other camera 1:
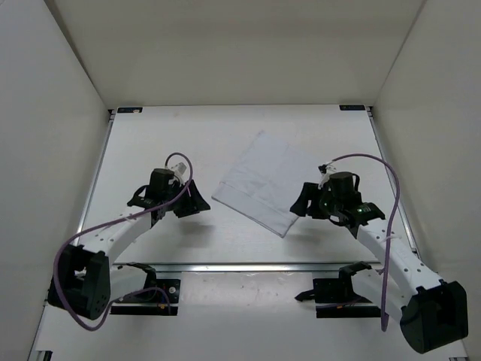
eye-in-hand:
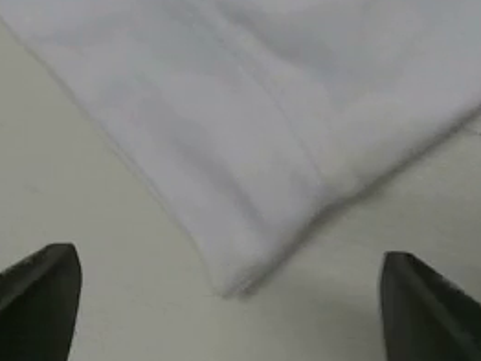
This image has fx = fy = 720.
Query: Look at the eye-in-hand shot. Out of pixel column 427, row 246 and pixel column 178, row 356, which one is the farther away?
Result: pixel column 178, row 356
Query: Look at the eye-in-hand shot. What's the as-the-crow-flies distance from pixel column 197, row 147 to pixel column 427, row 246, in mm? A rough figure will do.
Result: 87 millimetres
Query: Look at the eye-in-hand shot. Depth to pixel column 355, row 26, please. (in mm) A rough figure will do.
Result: 218 millimetres
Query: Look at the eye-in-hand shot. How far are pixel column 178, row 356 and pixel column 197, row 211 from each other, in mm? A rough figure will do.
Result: 61 millimetres
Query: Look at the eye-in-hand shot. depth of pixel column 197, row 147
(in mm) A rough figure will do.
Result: 256 millimetres
